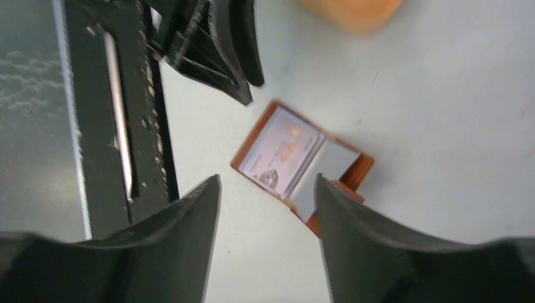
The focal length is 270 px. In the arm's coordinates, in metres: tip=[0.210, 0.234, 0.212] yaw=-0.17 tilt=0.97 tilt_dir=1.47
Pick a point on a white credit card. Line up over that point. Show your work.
White credit card: at (281, 154)
Going straight down, the gripper lands at: (284, 176)
Error right in the picture ≈ -0.003 m
Error up in the picture ≈ 0.027 m
Picture right, in the arm's axes = (cos(yaw), sin(yaw)) = (cos(-0.17), sin(-0.17)) = (0.986, -0.169)
Picture up, in the arm's axes = (-sin(yaw), cos(yaw)) = (0.169, 0.986)
Move = error right * picture right + error up * picture up = -0.003 * (0.986, -0.169) + 0.027 * (0.169, 0.986) = (0.002, 0.027) m
Goal = tip + move = (0.210, 0.234) + (0.002, 0.027) = (0.212, 0.261) m
Distance to move = sqrt(0.002^2 + 0.027^2) = 0.027 m
Lined up before the move (within 0.02 m)? 0.027 >= 0.02, so no
